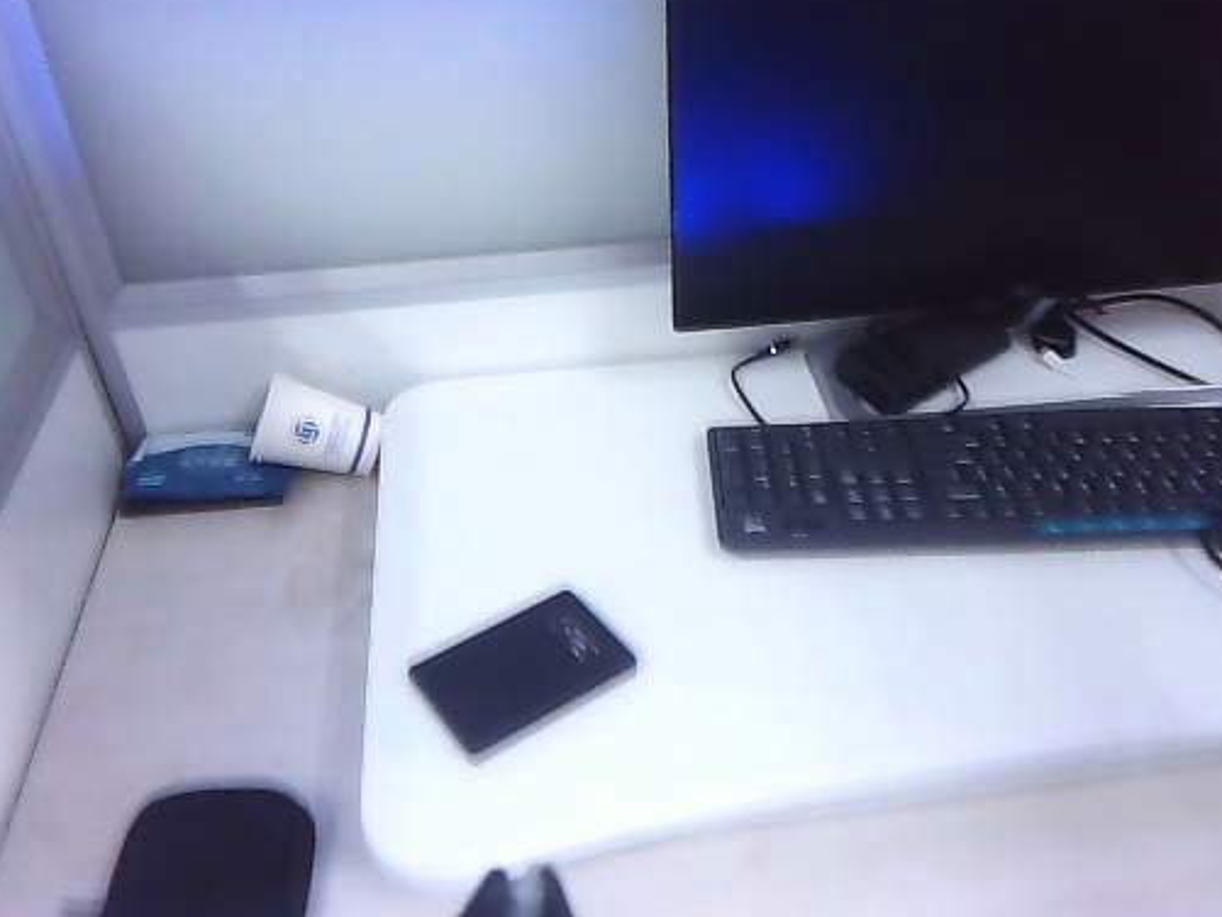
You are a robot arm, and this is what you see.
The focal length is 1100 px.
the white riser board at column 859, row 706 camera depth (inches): 26
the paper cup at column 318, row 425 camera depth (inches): 35
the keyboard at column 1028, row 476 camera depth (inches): 31
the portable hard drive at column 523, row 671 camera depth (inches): 27
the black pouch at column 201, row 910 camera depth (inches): 24
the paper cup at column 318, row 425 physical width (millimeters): 63
